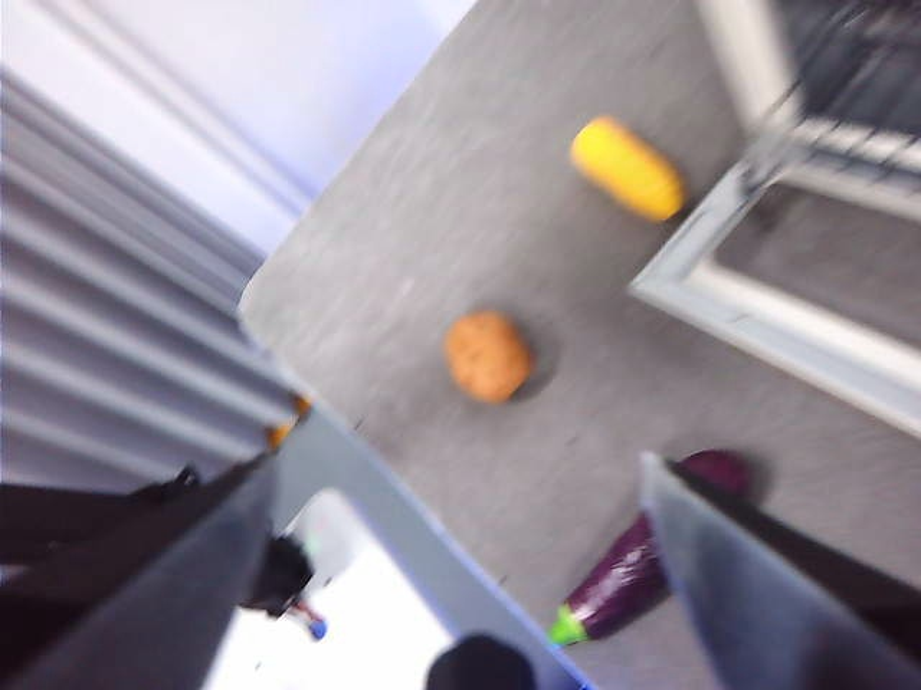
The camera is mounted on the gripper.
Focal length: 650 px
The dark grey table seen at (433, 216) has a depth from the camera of 705 millimeters.
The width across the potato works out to 80 millimeters.
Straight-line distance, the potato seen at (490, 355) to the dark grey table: 249 millimeters.
